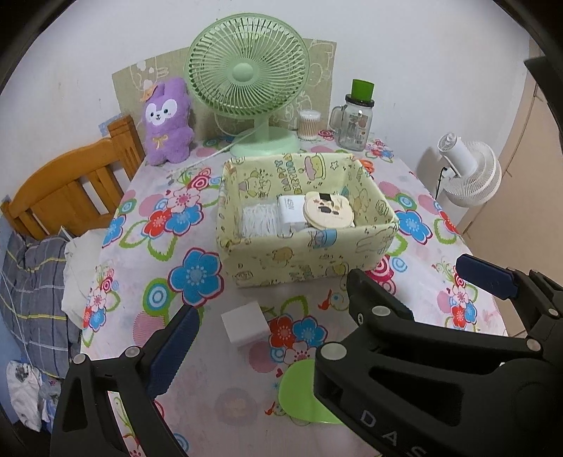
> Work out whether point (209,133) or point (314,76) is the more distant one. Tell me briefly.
Looks like point (209,133).
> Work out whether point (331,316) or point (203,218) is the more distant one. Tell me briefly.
Looks like point (203,218).
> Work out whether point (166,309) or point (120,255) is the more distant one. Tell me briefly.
Looks like point (120,255).
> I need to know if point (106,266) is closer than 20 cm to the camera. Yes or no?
No.
